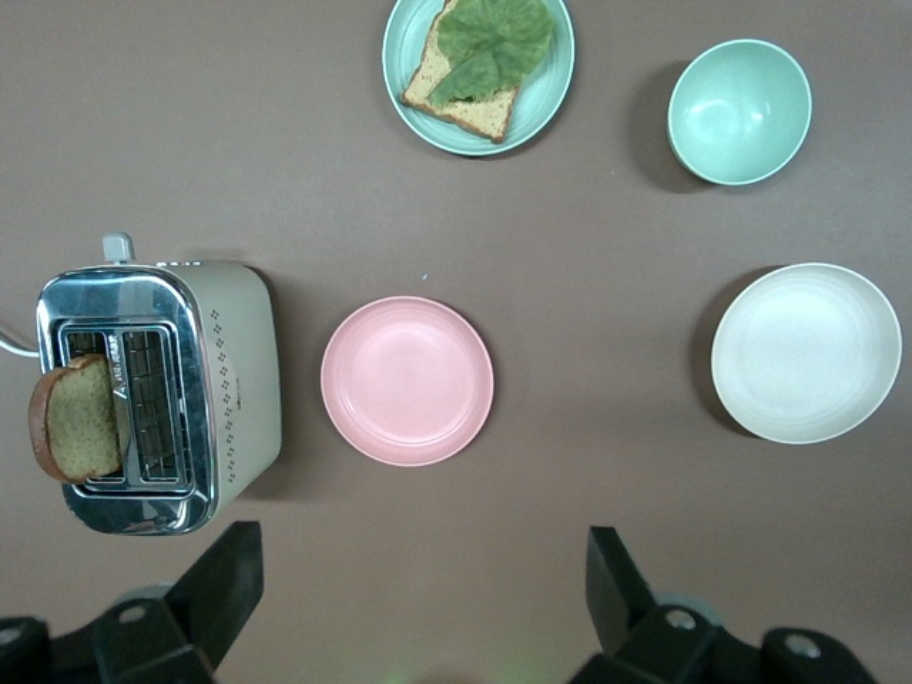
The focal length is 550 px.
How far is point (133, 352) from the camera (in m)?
0.488
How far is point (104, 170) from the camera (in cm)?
63.5
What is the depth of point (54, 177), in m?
0.640
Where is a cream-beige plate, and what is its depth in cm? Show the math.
Position in the image: (807, 352)
Opposite edges: (807, 264), (807, 442)
Size in pixels = 442 - 264 = 178 px
Real size ≈ 19.4 cm
Depth = focal length * real size / size in pixels = 550 * 19.4 / 178 = 59.9 cm
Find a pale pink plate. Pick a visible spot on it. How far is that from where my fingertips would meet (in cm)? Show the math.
Where the fingertips would meet: at (425, 556), depth ≈ 16.4 cm
Pale pink plate: at (408, 381), depth ≈ 64.8 cm
Ahead = object depth - fingertip depth = 64.8 - 16.4 = 48.4 cm
Right of the fingertips ≈ -5.1 cm
Down from the fingertips ≈ -2.4 cm
Distance = sqrt(ahead^2 + right^2 + down^2) = sqrt(48.4^2 + (-5.1)^2 + (-2.4)^2) = 48.7 cm
